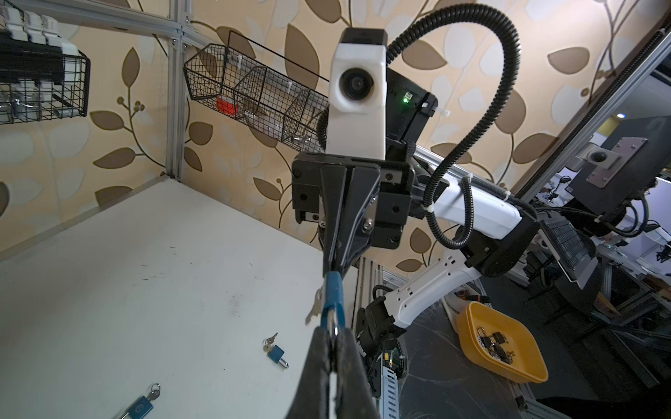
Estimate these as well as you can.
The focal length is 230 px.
Question: What's farther from the viewpoint: the spot at <88, 174> or the spot at <237, 144>? Tell me briefly.
Answer: My answer is the spot at <237, 144>.

Question: which one closer to camera, the spot at <225, 360> or the spot at <296, 42>? Tell me briefly.
Answer: The spot at <225, 360> is in front.

Question: Quick one: the spot at <282, 349> nearer the lens than the spot at <245, 267>?
Answer: Yes

Question: Calculate the distance from the spot at <88, 174> to the spot at <225, 360>. No need to be exact. Tell me briefly.
Answer: roughly 0.54 m

Question: Distance of the spot at <290, 27> from the lens? No need to be exact. Tell me briefly.
Answer: 0.59 m or so.

